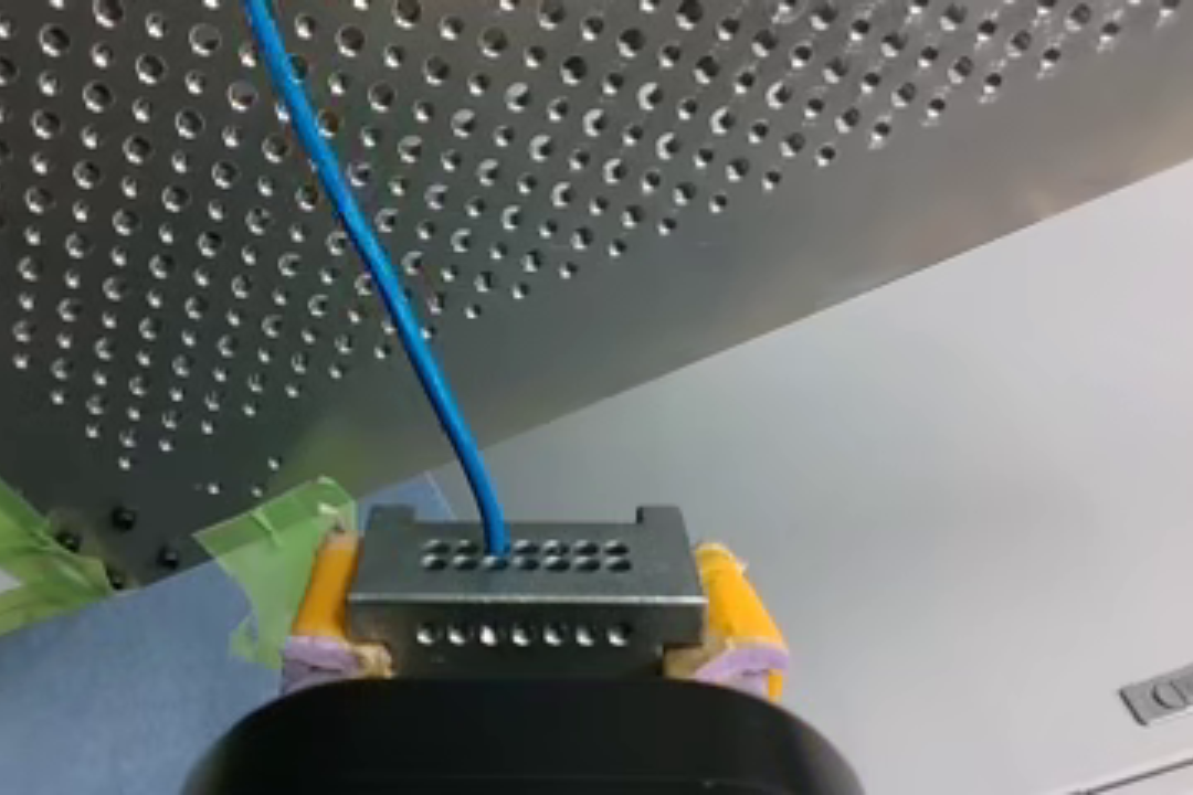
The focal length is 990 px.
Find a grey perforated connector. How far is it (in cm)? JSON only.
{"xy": [521, 584], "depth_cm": 11.3}
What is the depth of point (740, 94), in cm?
34.1
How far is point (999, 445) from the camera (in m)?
0.792
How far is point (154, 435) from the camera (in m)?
0.410
